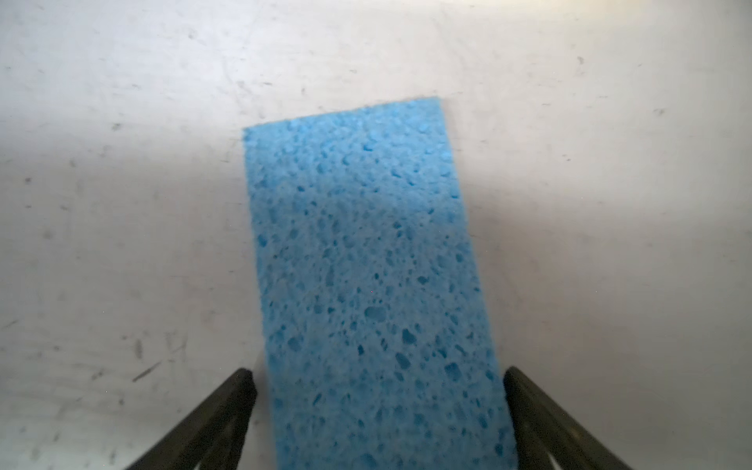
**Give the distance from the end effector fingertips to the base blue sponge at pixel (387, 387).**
1.3 centimetres

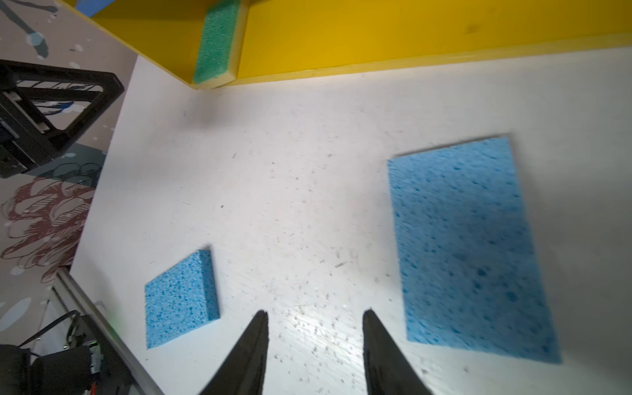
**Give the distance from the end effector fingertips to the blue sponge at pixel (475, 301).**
10.5 centimetres

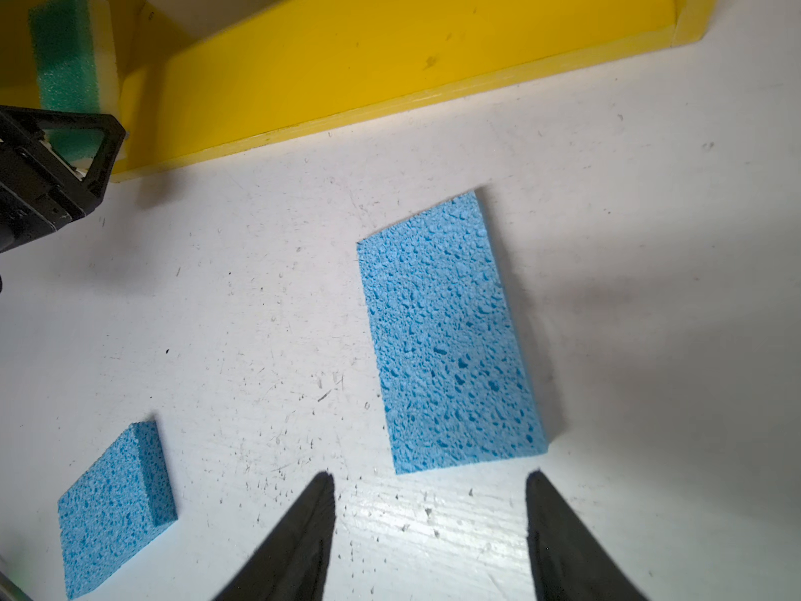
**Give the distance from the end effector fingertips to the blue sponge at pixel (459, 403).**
6.7 centimetres

